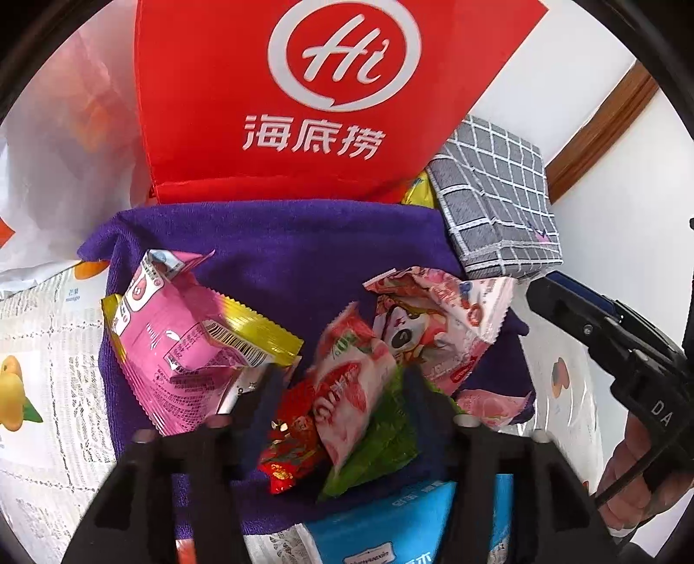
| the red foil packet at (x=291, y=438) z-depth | 116 mm |
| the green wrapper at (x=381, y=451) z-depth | 115 mm |
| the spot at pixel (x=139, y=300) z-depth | 96 mm |
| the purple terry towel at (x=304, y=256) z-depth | 210 mm |
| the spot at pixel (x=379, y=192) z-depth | 223 mm |
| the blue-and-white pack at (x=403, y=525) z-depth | 101 mm |
